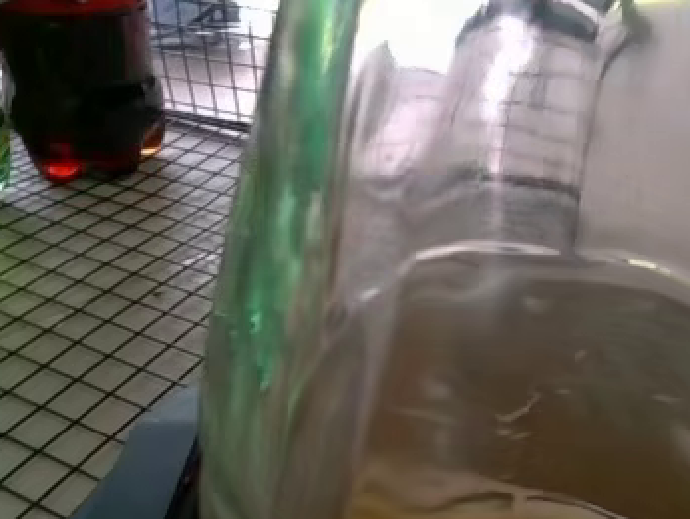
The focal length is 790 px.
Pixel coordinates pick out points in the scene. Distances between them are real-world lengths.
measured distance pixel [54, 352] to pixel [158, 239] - 0.073 m
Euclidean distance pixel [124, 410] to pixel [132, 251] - 0.090 m
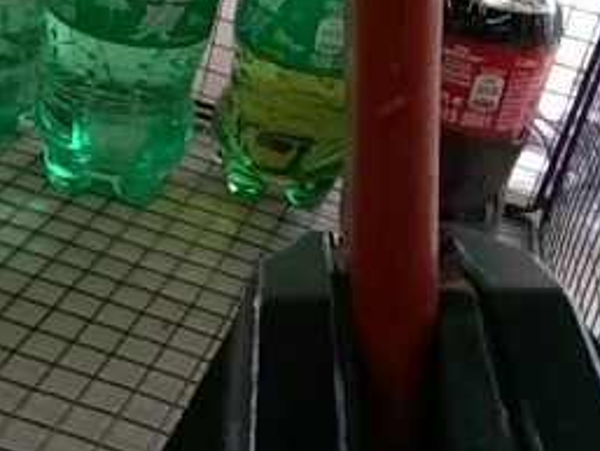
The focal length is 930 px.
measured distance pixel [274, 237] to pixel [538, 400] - 0.293 m
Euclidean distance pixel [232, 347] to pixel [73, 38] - 0.264 m
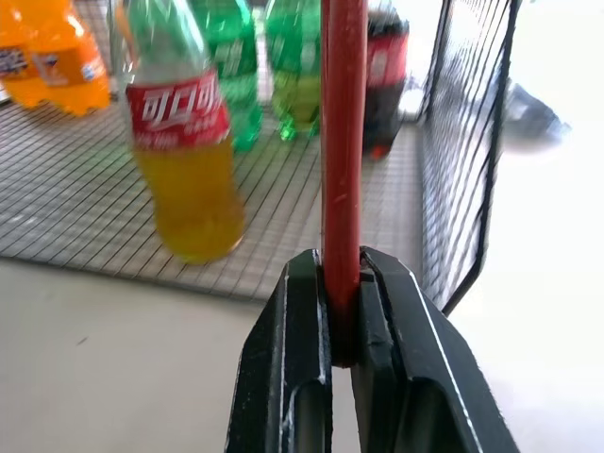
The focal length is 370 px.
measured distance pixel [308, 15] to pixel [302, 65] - 0.036 m
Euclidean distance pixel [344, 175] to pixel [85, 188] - 0.298 m
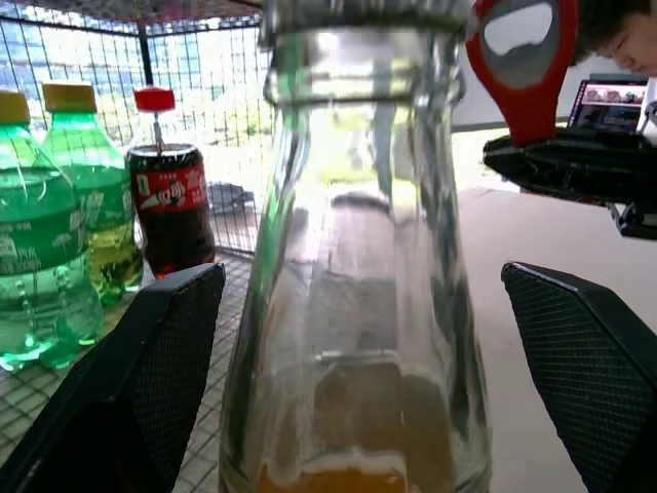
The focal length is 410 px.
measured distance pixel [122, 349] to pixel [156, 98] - 0.287 m
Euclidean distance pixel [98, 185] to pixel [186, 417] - 0.250 m
